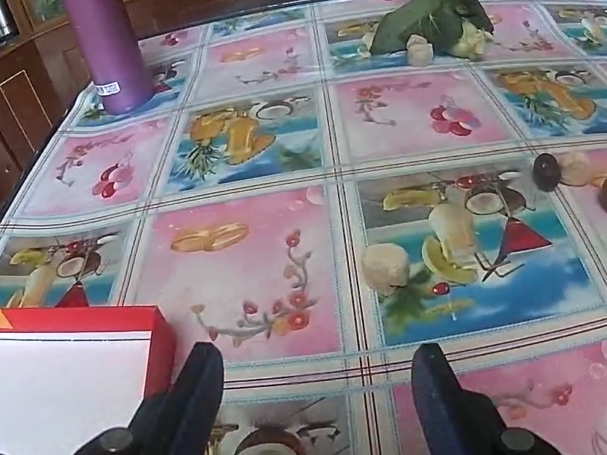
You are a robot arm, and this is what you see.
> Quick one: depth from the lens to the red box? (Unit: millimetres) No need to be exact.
Estimated at 224 millimeters.
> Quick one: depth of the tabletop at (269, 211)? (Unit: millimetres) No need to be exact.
Estimated at 296 millimeters.
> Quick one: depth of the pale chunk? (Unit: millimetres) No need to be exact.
Estimated at 233 millimeters.
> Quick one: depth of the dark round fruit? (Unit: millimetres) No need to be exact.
Estimated at 264 millimeters.
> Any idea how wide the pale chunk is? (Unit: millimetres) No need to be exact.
I'd estimate 27 millimeters.
